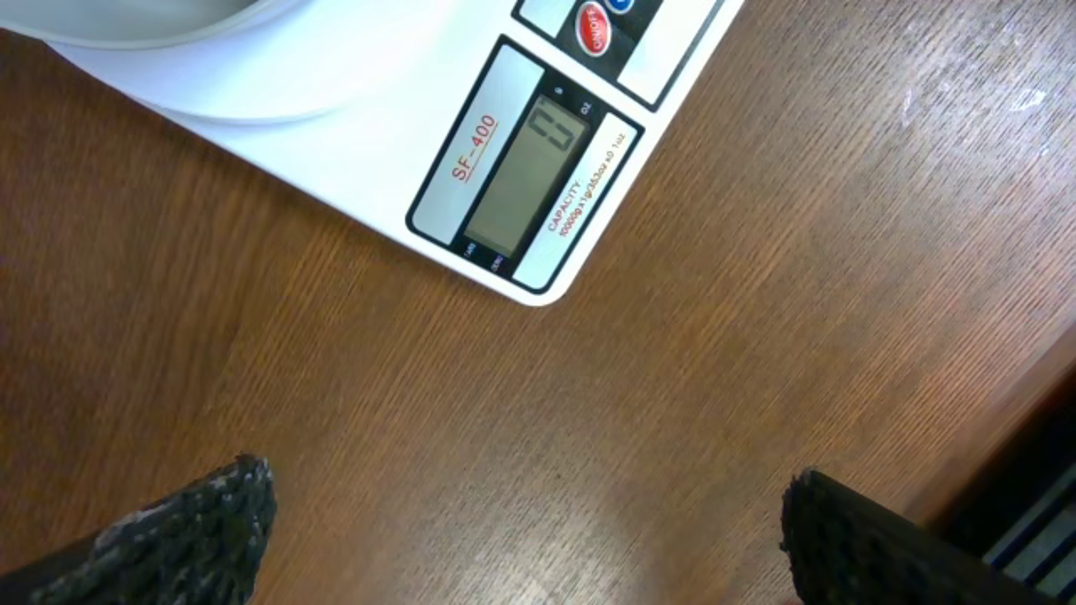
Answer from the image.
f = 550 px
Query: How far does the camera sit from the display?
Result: 17.9 centimeters
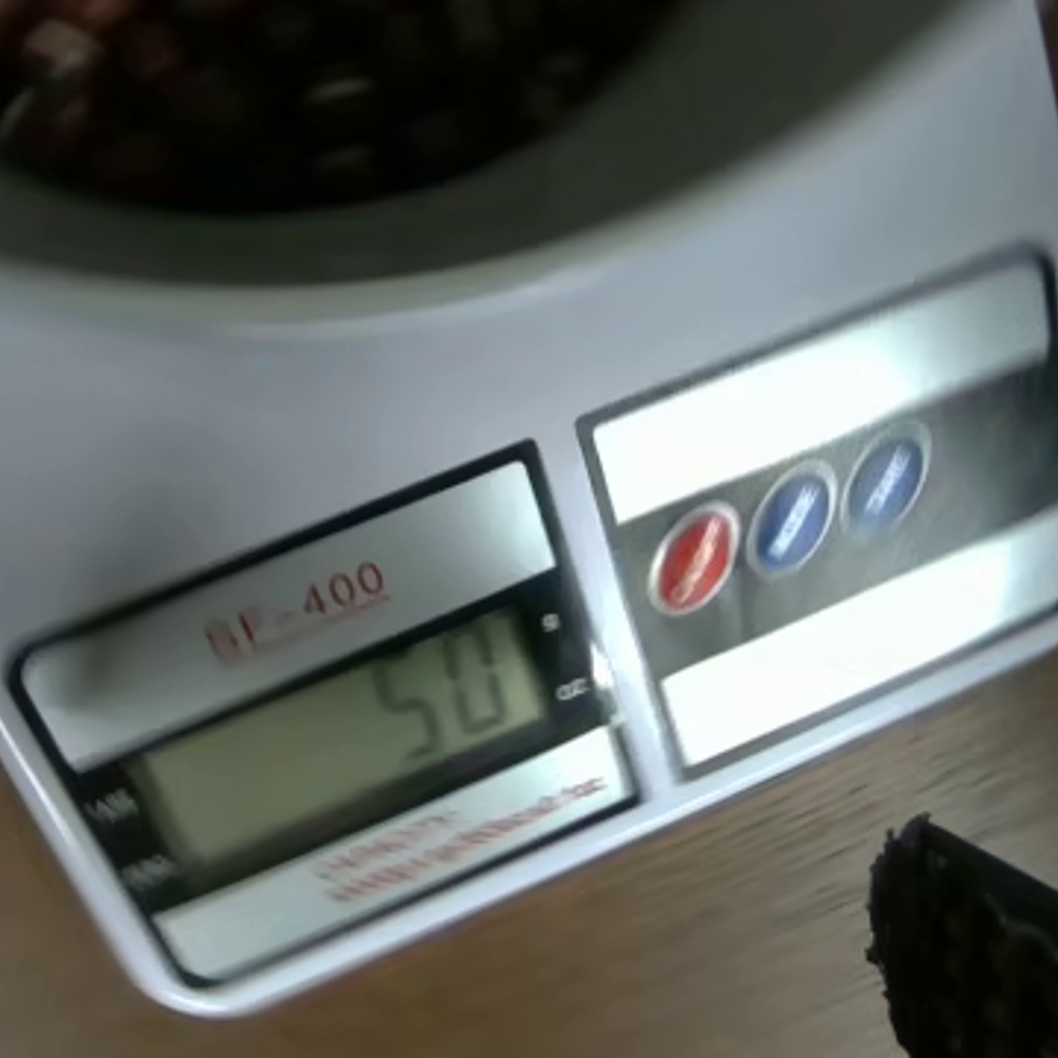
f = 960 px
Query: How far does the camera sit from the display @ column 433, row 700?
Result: 12.3 centimeters
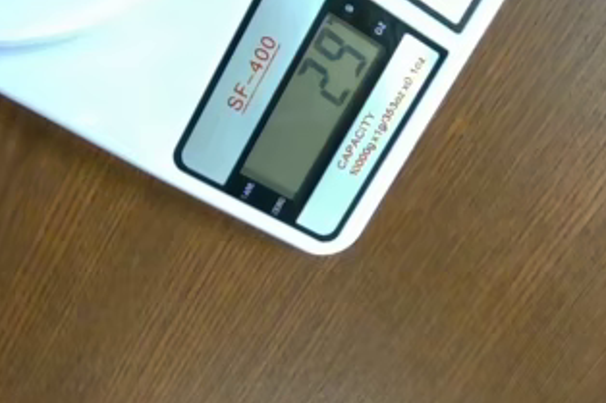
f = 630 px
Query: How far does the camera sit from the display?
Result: 18.0 centimeters
